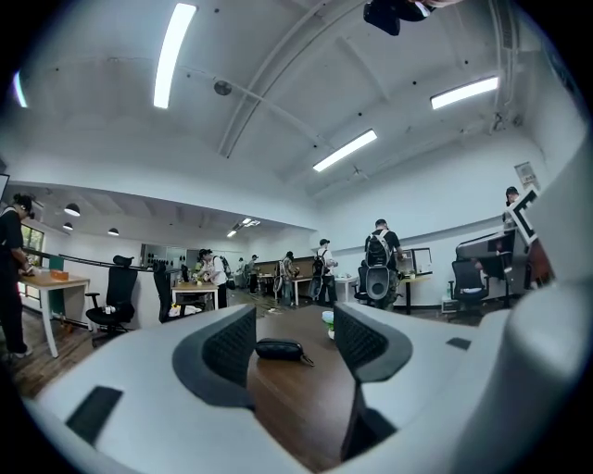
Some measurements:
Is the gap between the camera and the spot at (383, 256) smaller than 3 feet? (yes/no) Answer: no
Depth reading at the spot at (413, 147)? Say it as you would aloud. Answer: seven feet
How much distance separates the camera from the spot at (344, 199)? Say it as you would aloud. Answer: twelve feet
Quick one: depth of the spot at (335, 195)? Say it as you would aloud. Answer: thirteen feet
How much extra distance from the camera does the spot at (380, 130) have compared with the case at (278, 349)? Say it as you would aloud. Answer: five feet
